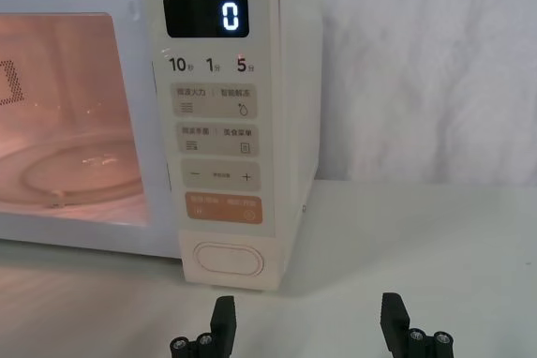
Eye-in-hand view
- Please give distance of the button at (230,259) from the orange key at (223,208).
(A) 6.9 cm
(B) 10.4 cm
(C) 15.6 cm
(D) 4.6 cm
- D
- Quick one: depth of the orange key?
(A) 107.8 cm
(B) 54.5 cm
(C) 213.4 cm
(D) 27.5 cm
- D
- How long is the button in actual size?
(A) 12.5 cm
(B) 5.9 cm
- B
